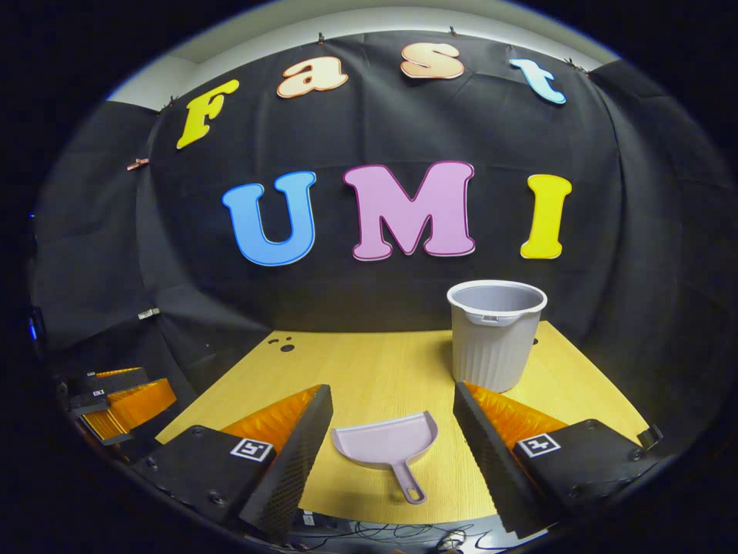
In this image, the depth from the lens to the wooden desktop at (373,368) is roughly 500 mm.
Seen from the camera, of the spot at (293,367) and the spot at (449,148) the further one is the spot at (293,367).
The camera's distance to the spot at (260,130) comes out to 432 mm.
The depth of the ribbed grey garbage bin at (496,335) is 316 mm.
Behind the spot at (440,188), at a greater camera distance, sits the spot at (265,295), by 153 mm.
